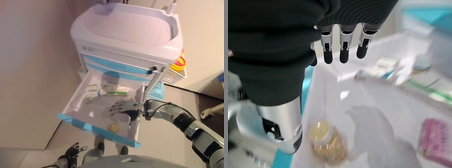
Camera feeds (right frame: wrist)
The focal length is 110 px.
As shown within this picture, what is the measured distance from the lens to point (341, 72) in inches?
17.35
